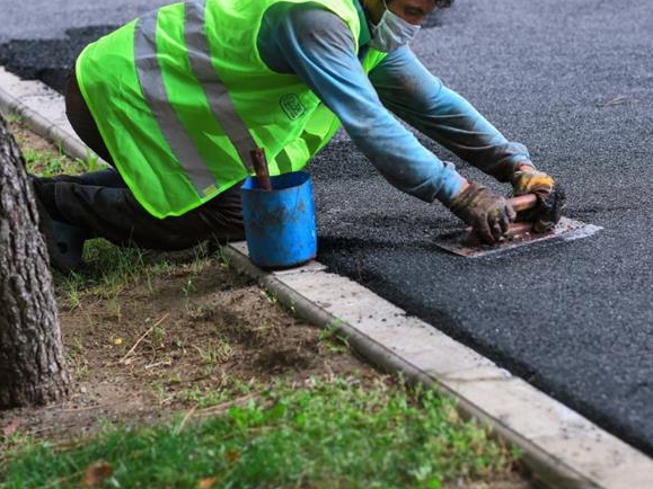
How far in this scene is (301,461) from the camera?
11.5ft

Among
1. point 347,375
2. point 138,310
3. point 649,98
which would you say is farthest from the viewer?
point 649,98

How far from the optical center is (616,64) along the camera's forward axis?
266 inches

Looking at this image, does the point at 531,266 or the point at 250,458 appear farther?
the point at 531,266

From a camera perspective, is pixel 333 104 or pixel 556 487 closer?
pixel 556 487

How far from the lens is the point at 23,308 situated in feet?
13.5

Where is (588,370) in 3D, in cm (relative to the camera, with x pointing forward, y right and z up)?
(383, 59, -28)

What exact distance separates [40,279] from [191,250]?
1.04 meters

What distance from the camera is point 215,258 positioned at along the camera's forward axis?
509cm

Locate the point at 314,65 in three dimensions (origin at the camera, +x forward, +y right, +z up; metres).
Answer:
(4.46, -0.03, 0.47)

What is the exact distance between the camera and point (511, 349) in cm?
398

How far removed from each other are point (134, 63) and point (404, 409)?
165 centimetres

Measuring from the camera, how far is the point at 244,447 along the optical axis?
361 centimetres

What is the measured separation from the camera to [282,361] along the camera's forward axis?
13.7ft

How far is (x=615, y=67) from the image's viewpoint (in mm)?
6715

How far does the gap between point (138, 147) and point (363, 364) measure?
1.20m

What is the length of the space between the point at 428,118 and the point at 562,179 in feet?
1.90

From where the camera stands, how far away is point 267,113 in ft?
15.9

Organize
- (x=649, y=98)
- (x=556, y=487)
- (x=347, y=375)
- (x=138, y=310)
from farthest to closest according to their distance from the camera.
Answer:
(x=649, y=98) → (x=138, y=310) → (x=347, y=375) → (x=556, y=487)

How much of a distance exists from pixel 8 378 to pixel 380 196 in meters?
1.64

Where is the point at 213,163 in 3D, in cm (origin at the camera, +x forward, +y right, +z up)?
(487, -33, 23)

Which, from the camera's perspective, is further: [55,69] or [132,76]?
[55,69]

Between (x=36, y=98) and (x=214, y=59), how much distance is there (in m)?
2.27
